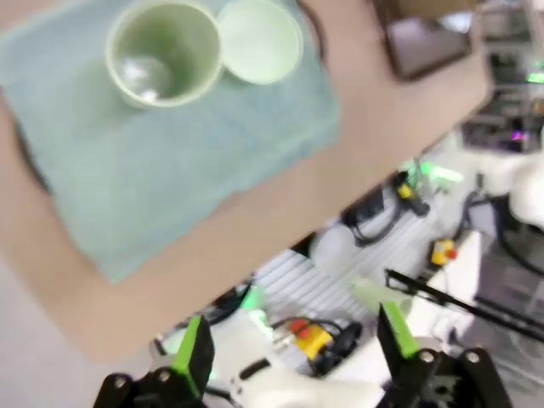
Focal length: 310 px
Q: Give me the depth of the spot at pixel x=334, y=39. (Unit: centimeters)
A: roughly 44.1 centimeters
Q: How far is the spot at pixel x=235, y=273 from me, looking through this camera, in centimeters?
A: roughly 45.5 centimeters
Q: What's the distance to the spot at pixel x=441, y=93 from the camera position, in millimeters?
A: roughly 612 millimeters
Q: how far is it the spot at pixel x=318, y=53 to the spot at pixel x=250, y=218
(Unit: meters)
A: roughly 0.260 meters
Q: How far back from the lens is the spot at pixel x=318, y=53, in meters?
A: roughly 0.407 meters
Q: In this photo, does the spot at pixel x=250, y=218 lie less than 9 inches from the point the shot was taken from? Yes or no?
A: no
